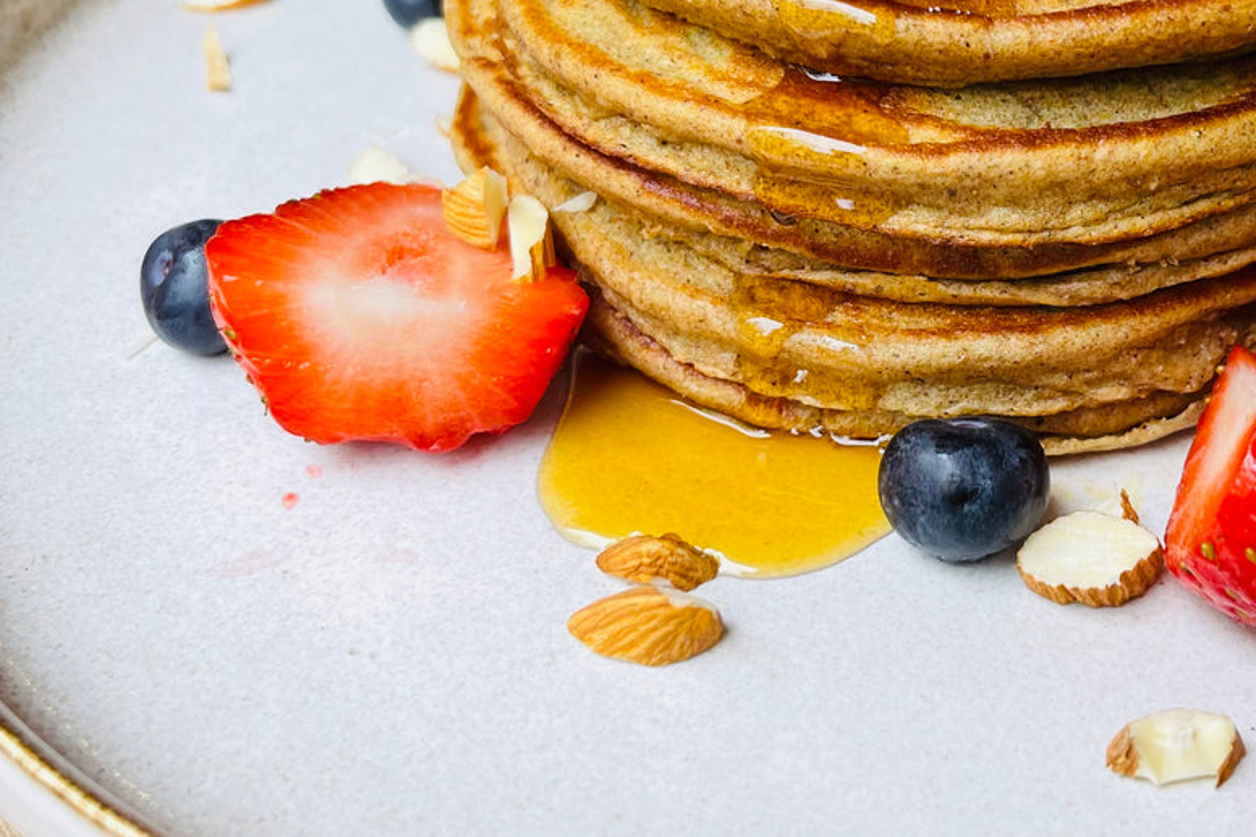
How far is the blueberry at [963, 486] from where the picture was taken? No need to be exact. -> 250 millimeters
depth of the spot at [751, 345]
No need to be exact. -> 267 millimeters
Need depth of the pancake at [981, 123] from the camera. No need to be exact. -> 256 millimeters
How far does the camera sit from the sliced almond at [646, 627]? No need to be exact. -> 245 millimeters
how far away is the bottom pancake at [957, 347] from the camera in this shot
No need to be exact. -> 262 millimeters
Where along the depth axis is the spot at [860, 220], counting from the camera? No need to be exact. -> 256 millimeters
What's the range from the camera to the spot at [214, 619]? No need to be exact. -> 247 millimeters
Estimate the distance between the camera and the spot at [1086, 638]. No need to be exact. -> 248 millimeters
